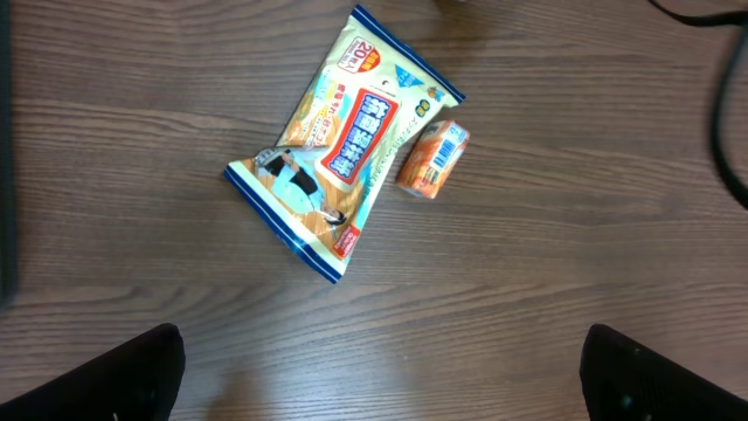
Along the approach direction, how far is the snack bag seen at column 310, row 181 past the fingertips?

0.241 metres

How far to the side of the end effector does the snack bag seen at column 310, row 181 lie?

left 0.057 metres

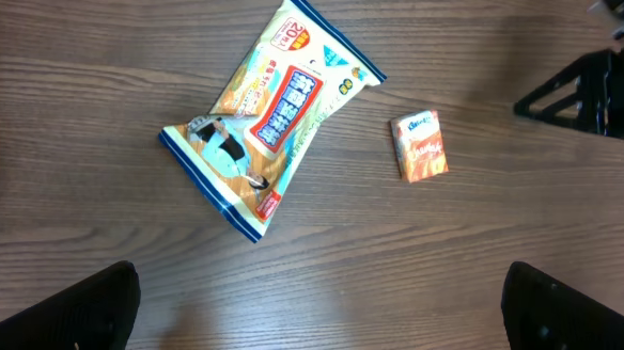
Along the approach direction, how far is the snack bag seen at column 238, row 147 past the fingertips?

0.228 metres

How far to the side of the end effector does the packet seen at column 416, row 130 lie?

right 0.120 metres

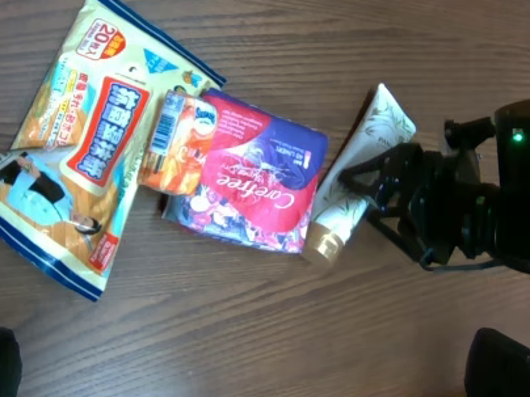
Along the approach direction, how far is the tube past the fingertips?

0.388 metres

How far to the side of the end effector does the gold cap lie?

right 0.085 metres

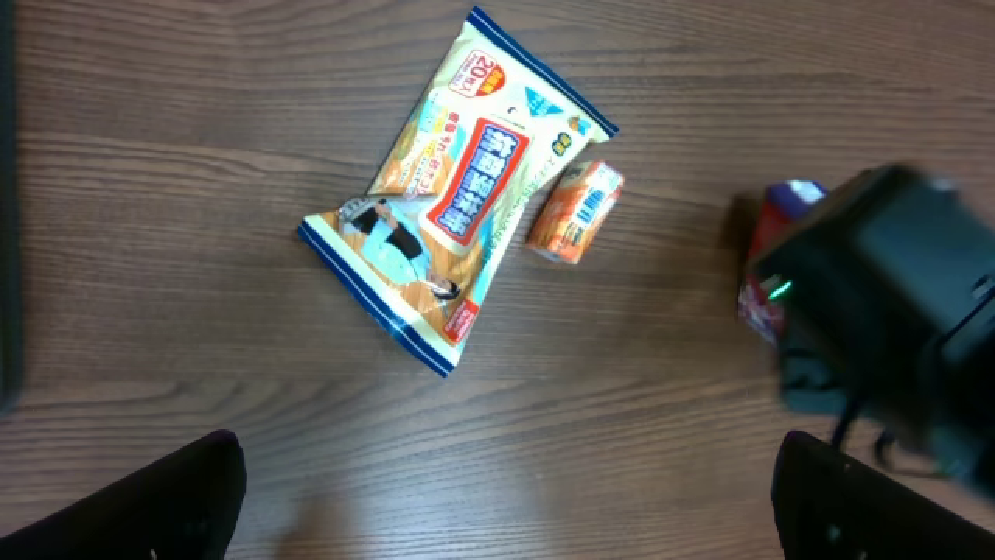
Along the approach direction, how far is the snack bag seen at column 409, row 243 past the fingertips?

0.239 metres

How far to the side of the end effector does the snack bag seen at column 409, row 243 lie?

left 0.059 metres

